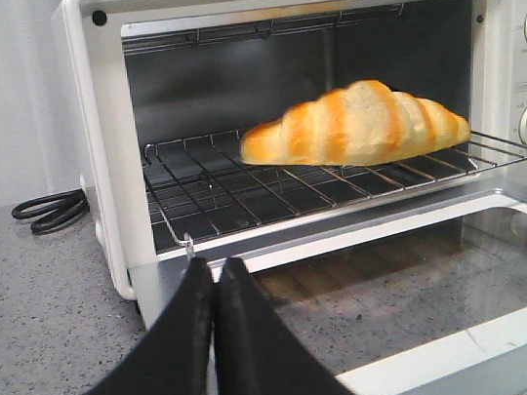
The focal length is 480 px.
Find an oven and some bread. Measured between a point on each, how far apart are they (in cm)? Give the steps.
Oven: at (391, 265), depth: about 33.5 cm
Bread: at (365, 124), depth: about 30.6 cm
Offset across the image: about 10.0 cm
Depth offset = 33.5 - 30.6 = 2.9 cm
Straight-line distance = sqrt(offset across the image^2 + depth offset^2) = sqrt(10.0^2 + 2.9^2) = 10.4 cm
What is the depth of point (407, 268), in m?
0.328
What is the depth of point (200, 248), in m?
0.316
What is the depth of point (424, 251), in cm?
34.7
